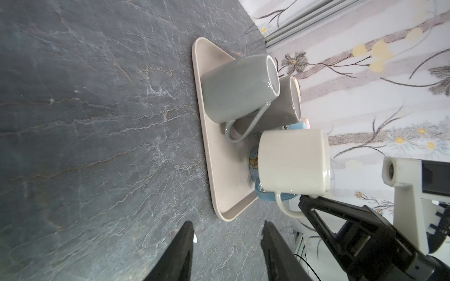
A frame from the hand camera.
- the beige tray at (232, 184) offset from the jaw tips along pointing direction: 6 inches
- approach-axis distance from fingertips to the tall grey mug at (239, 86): 6 inches
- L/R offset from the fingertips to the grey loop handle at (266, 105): right by 2 inches
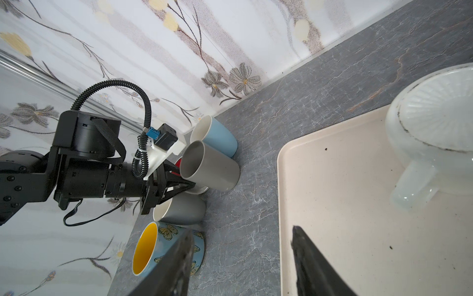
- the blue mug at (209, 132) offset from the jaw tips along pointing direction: 11 inches
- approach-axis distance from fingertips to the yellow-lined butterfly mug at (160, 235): 6 inches
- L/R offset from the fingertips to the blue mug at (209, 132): left by 3 inches
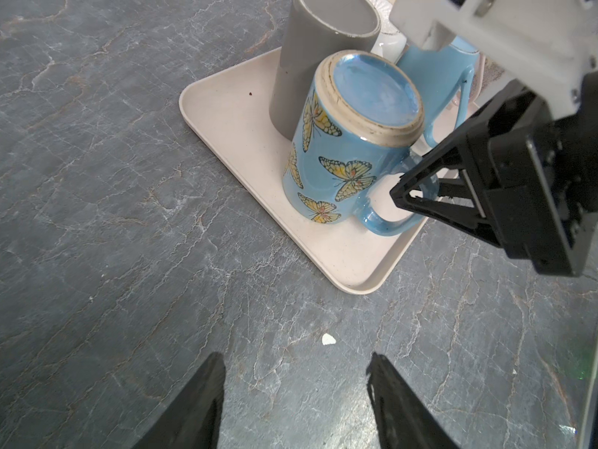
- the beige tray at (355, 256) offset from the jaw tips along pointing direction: 6 inches
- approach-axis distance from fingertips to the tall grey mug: 7 inches
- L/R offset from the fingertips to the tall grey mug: right by 1 inch
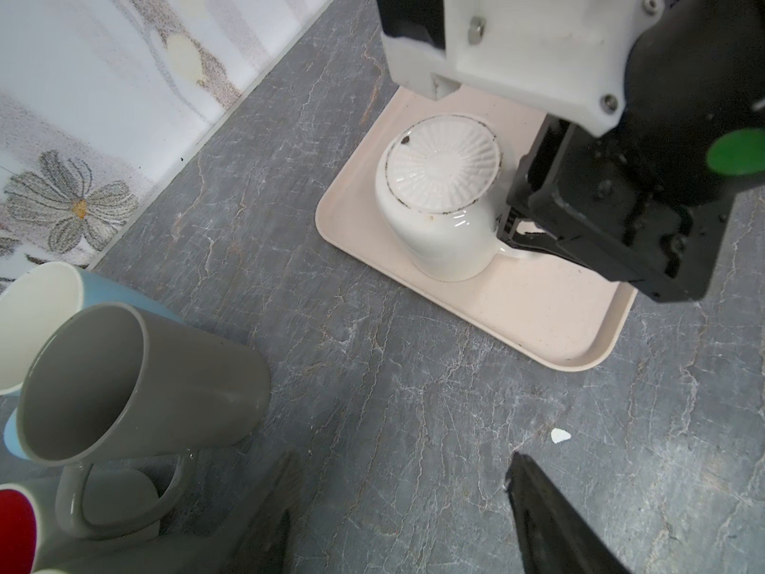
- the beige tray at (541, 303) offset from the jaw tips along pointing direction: 6 inches
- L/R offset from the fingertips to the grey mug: left by 6 inches
